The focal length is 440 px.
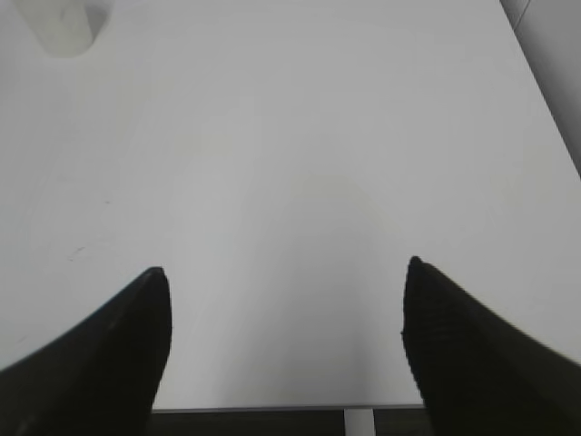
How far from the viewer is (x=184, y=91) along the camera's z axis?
0.47 metres

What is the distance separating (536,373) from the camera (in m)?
0.07

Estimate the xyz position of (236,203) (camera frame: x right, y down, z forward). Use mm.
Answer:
(-50, 1, 395)

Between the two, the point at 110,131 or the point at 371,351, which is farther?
the point at 110,131

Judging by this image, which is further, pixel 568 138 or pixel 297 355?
pixel 568 138

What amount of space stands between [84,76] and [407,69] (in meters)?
0.35

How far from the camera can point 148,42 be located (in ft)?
1.66

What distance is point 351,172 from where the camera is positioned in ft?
1.38

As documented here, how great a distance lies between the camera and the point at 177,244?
37.1 cm

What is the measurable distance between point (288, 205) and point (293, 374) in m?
0.14

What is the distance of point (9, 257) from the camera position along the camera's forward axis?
35.9cm

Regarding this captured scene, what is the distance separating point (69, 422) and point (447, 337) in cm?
7.1

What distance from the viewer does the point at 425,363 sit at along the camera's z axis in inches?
4.18

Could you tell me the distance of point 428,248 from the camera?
0.38m

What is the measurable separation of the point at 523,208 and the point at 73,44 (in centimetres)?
48.7

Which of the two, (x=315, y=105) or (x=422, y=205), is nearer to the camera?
(x=422, y=205)

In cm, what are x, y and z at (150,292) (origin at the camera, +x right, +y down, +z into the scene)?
(-3.3, 2.1, 10.2)

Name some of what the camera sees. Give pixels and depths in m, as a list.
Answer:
- cup (59, 25): 0.471 m
